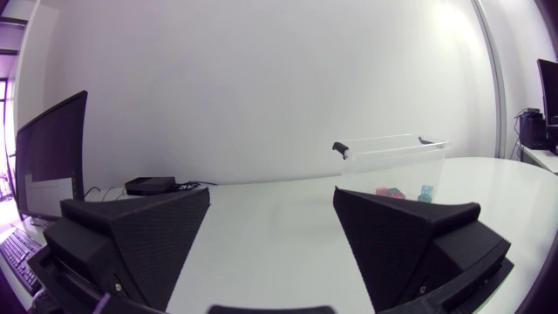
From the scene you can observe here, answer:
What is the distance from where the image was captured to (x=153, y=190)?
2.320ft

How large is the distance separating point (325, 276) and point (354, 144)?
36.0 cm

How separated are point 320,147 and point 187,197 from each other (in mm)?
741

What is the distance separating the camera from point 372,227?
0.217 feet

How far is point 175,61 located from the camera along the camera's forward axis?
0.775m

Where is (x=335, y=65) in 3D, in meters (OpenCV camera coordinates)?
(0.261, -0.310, 0.730)

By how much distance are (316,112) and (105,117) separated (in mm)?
1144

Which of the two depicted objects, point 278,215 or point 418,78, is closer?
point 278,215

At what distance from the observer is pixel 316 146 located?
78.3 cm

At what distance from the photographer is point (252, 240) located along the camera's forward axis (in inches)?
15.93

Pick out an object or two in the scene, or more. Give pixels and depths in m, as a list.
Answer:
- container [393,161]: 0.344 m

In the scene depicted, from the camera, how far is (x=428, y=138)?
1.429ft

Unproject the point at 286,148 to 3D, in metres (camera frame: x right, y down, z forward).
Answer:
(0.063, 0.026, 0.793)

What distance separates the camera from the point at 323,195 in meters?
0.604

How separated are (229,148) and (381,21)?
902 mm

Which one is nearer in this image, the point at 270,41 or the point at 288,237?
the point at 288,237

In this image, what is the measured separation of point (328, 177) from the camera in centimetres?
77.3

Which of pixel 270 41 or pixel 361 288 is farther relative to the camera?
pixel 270 41
